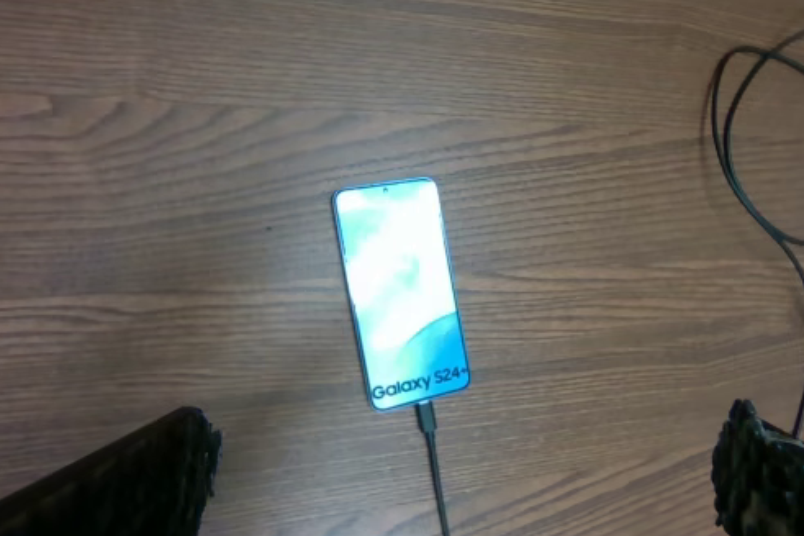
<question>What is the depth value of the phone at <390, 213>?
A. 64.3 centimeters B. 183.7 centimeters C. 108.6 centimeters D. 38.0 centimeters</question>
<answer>D.</answer>
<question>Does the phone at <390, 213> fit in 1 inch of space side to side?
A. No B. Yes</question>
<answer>A.</answer>
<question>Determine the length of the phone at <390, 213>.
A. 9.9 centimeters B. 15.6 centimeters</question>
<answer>B.</answer>
